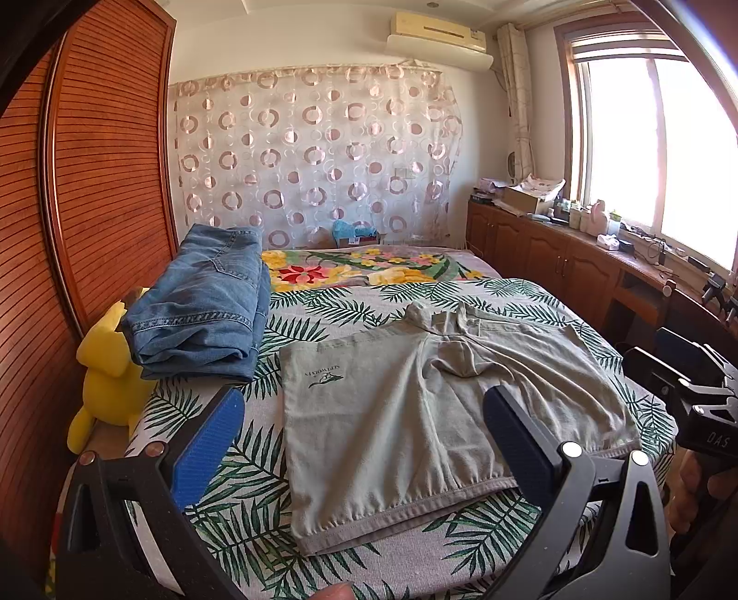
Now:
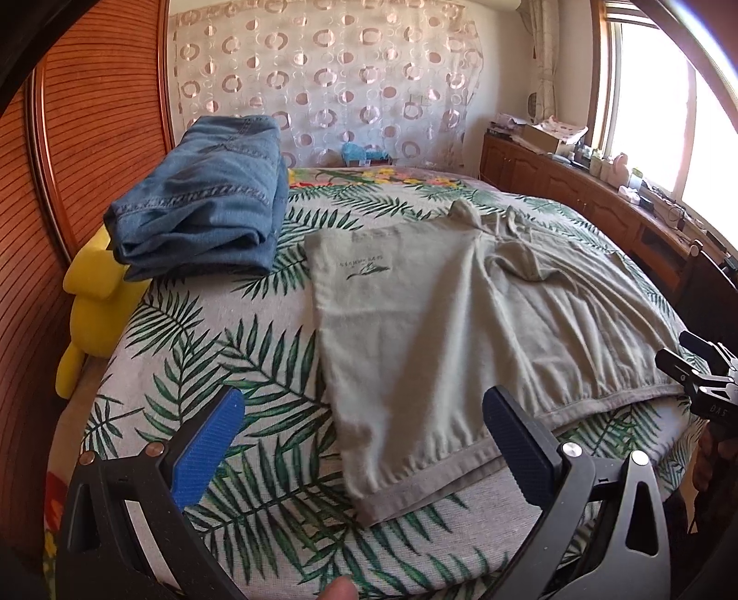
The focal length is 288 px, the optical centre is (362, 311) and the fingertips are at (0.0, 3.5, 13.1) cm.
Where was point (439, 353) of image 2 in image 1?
[367, 447]
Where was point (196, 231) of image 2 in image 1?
[194, 349]
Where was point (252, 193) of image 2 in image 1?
[235, 318]
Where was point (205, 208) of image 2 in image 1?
[200, 333]
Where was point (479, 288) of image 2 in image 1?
[412, 392]
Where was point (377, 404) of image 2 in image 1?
[318, 481]
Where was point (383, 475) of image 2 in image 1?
[315, 525]
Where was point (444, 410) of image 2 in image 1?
[364, 487]
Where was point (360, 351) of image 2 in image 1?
[312, 444]
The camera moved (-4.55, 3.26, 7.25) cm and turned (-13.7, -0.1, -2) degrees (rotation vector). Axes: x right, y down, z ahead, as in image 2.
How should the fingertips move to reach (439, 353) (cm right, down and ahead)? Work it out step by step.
Match in image 1: (367, 447)
Lens distortion: small
Without the rotation = (367, 447) rotated by (13.7, 0.1, 2) degrees = (364, 370)
Disparity in x = 364 - 439 = -75 px
Pixels from centre = 364 - 362 = 2 px
Depth = (focal length * move right - pixels from centre * move ahead) / disparity = (288 * (-4.55) - 2 * 7.25) / (-75) = (-1310.4 - 14.5) / (-75) = -1324.9 / (-75) = 17.7 cm
Right of the camera ~ 4.9 cm
Down from the camera ~ 2.7 cm
Offset = (right, down, depth) - fingertips = (4.9, 2.7, 17.7) - (0.0, 3.5, 13.1) = (4.9, -0.8, 4.6) cm
Between the fingers? no
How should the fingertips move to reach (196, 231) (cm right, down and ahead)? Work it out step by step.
Match in image 1: (194, 349)
Lens distortion: too large to triangulate
Estimated depth ~ 18.9 cm
Right of the camera ~ -12.8 cm
Down from the camera ~ -6.2 cm
Offset = (right, down, depth) - fingertips = (-12.8, -6.2, 18.9) - (0.0, 3.5, 13.1) = (-12.8, -9.7, 5.8) cm
Between the fingers? no
